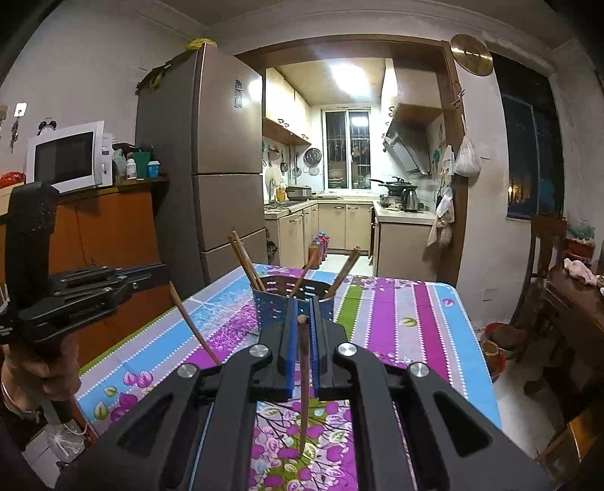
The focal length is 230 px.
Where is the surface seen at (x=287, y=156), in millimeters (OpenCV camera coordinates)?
(-246, -1442, 3371)

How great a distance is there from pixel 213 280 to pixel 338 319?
2.389 feet

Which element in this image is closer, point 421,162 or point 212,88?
point 212,88

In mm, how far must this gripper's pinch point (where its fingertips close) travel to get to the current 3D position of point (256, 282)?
300

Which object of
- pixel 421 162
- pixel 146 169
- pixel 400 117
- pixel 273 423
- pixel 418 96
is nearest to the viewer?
pixel 273 423

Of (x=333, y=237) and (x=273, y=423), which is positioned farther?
(x=333, y=237)

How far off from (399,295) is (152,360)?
0.655m

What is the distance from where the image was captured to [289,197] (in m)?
3.154

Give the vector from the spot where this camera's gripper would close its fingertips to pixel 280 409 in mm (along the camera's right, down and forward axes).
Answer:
(-37, 209, 164)

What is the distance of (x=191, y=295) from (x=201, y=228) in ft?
1.289

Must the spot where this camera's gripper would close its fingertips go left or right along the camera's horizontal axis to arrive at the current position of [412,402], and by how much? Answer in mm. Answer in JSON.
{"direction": "right", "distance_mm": 32}

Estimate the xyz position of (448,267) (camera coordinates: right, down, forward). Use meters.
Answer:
(1.049, 0.129, 1.441)

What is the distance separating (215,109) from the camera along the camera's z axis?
904 millimetres

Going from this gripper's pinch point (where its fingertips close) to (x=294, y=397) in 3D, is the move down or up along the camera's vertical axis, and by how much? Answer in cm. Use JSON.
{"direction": "down", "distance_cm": 19.9}

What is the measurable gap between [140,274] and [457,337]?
57.3 cm

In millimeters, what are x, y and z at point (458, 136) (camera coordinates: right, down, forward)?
(992, -722, 1106)

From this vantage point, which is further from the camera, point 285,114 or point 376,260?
point 285,114

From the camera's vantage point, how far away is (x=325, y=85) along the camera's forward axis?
2426 millimetres

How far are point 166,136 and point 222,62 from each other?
482 mm

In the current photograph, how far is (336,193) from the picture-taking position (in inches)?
139.19

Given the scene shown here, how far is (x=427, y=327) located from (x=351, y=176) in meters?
3.386

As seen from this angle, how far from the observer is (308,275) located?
0.782 m

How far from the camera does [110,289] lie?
0.119 meters

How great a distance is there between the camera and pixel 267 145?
107.97 inches

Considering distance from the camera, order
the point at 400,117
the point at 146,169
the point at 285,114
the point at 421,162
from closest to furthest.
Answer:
1. the point at 146,169
2. the point at 400,117
3. the point at 421,162
4. the point at 285,114

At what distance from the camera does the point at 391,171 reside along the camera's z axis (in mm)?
3205

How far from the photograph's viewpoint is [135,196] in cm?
82.2
